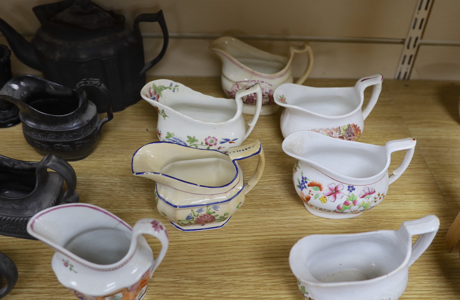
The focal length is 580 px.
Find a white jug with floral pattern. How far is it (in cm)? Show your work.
Position in the image: (342, 172)
Edge pixels: (292, 171), (403, 171)
Size in the image = 403 − 292 = 111 px
Real size ≈ 11.6 cm
Depth = focal length × real size ÷ size in the image = 580 × 11.6 ÷ 111 = 60.6 cm
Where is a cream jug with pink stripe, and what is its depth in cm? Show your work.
Position in the image: (99, 251)
Edge pixels: (27, 224), (152, 272)
Size in the image = √((152 − 27)² + (272 − 224)²) = 134 px
Real size ≈ 12.1 cm
Depth = focal length × real size ÷ size in the image = 580 × 12.1 ÷ 134 = 52.4 cm
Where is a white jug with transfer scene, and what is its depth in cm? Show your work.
Position in the image: (327, 108)
Edge pixels: (281, 114), (375, 104)
Size in the image = √((375 − 281)² + (114 − 104)²) = 95 px
Real size ≈ 11.4 cm
Depth = focal length × real size ÷ size in the image = 580 × 11.4 ÷ 95 = 69.6 cm
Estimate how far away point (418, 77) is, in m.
0.864
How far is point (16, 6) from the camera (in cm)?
77.3
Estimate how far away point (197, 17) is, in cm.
79.6
